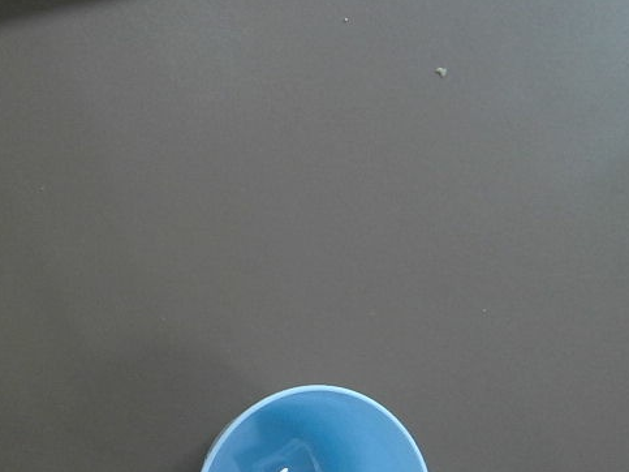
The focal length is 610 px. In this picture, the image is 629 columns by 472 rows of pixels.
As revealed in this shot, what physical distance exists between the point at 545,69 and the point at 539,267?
118mm

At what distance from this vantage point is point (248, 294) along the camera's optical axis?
0.278 metres

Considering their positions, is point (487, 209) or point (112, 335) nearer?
point (112, 335)

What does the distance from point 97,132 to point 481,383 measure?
21.8cm

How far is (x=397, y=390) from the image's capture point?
0.285m

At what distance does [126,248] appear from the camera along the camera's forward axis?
26.9 centimetres

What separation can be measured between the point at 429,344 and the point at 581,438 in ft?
0.301

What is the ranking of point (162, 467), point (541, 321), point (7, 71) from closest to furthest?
1. point (162, 467)
2. point (7, 71)
3. point (541, 321)

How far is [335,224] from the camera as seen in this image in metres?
0.297

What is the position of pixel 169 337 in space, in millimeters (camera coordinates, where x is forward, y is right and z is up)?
(264, -63, -44)

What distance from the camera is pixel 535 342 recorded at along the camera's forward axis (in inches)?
12.16

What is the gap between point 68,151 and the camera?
0.273m

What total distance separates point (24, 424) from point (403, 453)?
152mm

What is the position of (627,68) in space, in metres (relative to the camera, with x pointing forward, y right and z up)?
(0.369, 0.188, 0.101)

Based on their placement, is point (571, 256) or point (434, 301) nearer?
point (434, 301)

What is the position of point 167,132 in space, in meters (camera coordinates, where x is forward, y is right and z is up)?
(0.286, -0.070, 0.049)

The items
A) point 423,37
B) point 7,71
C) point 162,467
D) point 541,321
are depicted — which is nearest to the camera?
point 162,467

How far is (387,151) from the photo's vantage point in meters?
0.314

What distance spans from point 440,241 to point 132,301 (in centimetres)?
15.3

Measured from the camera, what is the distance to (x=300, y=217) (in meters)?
0.293

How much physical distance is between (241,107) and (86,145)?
0.075 meters

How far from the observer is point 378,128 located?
31.6 cm

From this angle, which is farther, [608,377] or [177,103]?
[608,377]
